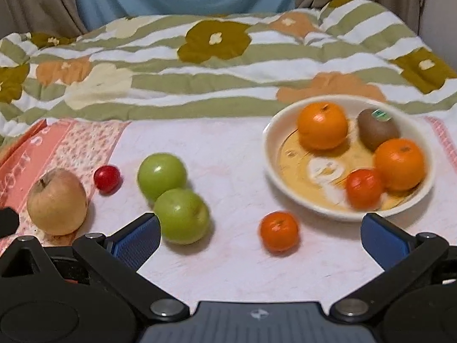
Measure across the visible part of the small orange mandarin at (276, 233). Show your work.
Actual size ~ 3.7 cm
Opposite edges: (258, 235), (299, 231)
Size in pixels = sqrt((299 - 258)**2 + (235 - 231)**2) = 41 px
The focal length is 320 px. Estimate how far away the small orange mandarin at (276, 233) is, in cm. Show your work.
Depth = focal length * actual size / size in pixels = 320 * 3.7 / 41 = 28.9 cm
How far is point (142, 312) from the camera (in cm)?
5.6
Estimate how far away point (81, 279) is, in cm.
7.8
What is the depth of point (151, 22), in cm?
117.5
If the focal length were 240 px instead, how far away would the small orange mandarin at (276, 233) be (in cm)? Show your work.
Depth = focal length * actual size / size in pixels = 240 * 3.7 / 41 = 21.7 cm
